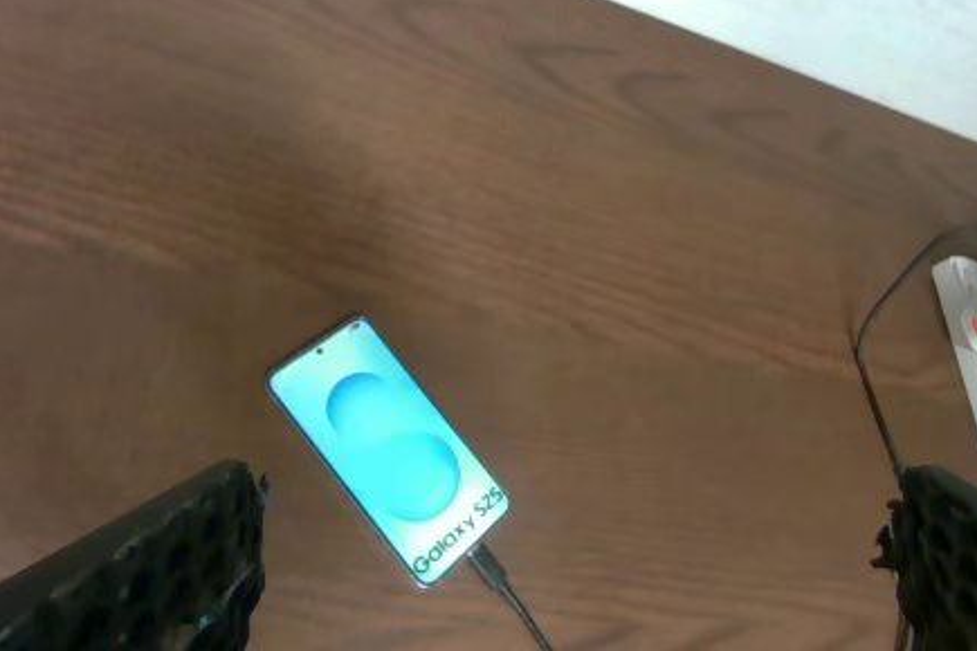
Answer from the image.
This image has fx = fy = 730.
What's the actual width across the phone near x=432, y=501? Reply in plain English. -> It measures about 6.5 centimeters.
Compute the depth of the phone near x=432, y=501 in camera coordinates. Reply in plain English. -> Its depth is about 40.5 centimeters.
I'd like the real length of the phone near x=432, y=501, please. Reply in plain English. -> Around 14.5 centimeters, longest side.
